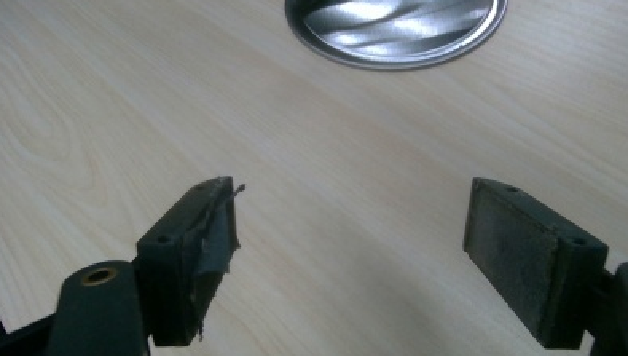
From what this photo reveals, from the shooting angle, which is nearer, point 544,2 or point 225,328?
point 225,328

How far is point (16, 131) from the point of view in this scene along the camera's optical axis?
21.7cm

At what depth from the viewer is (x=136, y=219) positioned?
0.179m

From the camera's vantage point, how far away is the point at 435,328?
5.54 inches

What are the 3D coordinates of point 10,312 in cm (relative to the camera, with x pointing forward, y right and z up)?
(16.5, -14.3, -6.3)

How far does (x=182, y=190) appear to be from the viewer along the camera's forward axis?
0.184 meters

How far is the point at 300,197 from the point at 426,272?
68 mm

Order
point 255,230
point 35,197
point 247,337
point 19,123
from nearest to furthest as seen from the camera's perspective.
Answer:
point 247,337, point 255,230, point 35,197, point 19,123

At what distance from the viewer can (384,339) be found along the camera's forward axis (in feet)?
0.463

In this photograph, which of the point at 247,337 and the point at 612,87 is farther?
the point at 612,87

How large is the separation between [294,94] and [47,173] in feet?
0.489

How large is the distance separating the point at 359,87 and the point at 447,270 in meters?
0.111

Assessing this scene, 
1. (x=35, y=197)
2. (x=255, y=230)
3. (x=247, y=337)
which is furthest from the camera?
(x=35, y=197)

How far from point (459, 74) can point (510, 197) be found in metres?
0.138

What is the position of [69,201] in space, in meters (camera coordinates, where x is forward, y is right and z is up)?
(0.189, -0.133, -0.013)

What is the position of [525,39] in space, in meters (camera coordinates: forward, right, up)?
(0.204, 0.127, 0.083)

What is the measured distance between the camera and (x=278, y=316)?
15.0cm

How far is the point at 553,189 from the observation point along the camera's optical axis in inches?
6.34

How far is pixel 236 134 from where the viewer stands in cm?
19.6

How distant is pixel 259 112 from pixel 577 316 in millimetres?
172

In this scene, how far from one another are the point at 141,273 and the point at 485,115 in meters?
0.179

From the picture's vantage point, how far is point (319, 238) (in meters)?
0.163

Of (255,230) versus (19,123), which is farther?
(19,123)
